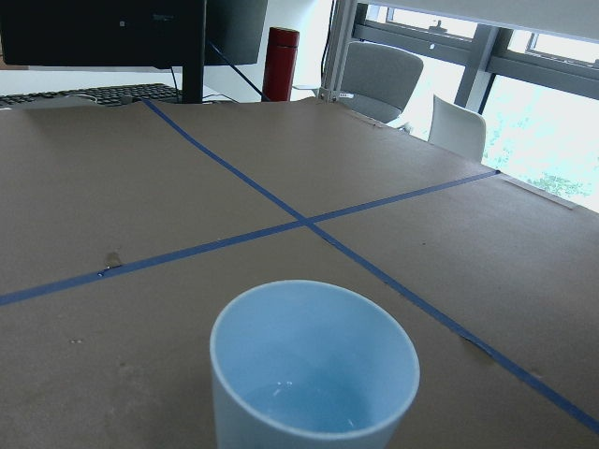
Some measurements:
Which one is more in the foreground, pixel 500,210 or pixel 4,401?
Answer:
pixel 4,401
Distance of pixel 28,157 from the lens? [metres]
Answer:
0.457 meters
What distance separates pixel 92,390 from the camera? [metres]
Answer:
0.225 meters
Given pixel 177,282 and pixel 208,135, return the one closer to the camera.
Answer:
pixel 177,282
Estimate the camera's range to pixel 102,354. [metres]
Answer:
0.247 meters
